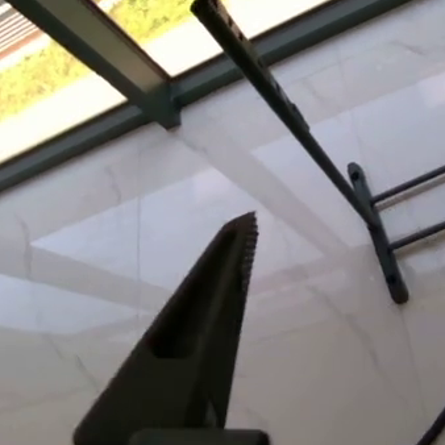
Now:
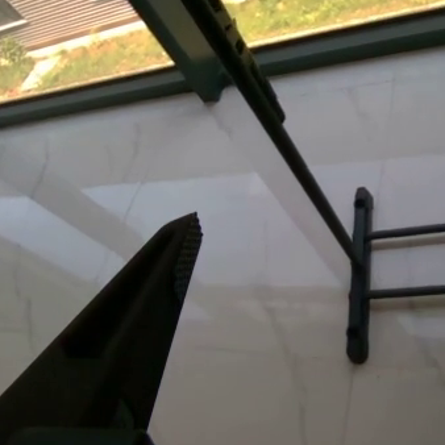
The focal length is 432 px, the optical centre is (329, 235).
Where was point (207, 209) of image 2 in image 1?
hidden
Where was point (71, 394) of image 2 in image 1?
on the gripper
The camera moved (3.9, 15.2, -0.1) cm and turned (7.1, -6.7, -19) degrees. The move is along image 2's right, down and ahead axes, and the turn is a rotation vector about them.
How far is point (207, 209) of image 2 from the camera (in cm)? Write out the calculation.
In image 1: hidden, so can't triangulate
Depth ~ 88.8 cm
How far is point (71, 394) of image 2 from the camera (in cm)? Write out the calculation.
In image 1: it moves with the camera, so can't triangulate
Depth ~ 12.4 cm
